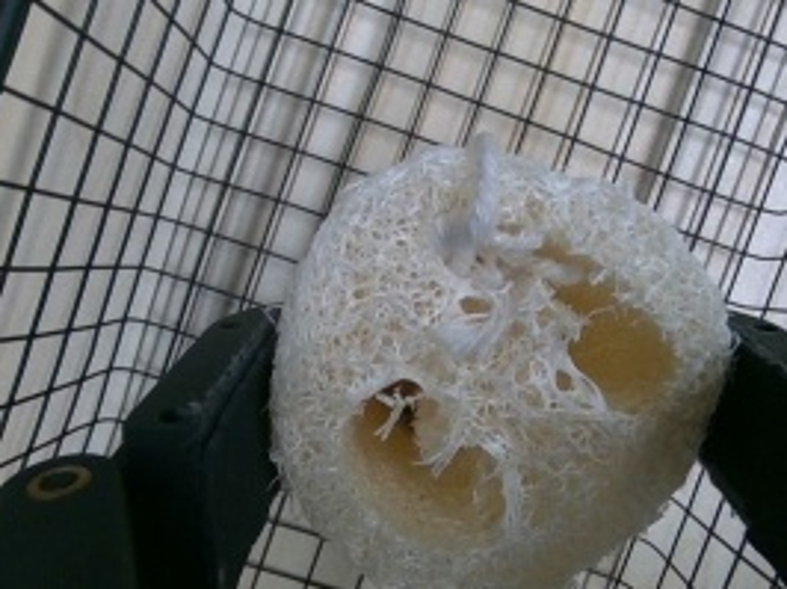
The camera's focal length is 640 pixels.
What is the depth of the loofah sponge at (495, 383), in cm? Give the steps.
Actual size ≈ 5.7 cm
Endpoints: (289, 304), (695, 461)
Size in the image = √((695 − 289)² + (461 − 304)²) = 435 px
Depth = focal length × actual size / size in the image = 640 × 5.7 / 435 = 8.4 cm
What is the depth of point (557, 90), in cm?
16.1
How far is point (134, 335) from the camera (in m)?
0.160
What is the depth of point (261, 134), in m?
0.159
